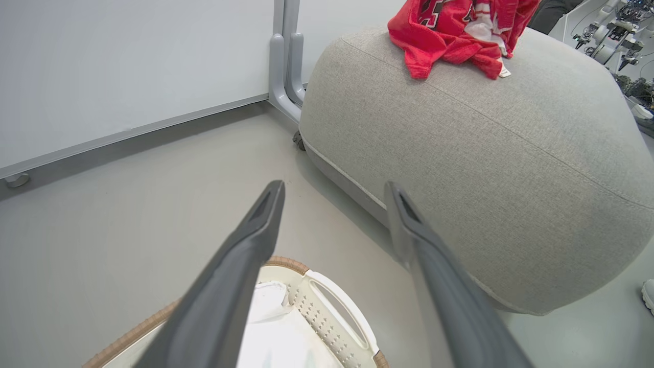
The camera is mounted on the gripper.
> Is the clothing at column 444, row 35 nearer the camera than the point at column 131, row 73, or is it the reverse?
clothing at column 444, row 35
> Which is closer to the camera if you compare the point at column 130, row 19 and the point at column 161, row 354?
point at column 161, row 354
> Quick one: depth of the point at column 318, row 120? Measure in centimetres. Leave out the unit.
48.2
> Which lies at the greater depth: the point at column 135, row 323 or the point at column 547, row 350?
point at column 547, row 350
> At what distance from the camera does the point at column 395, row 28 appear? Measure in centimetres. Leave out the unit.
36.9
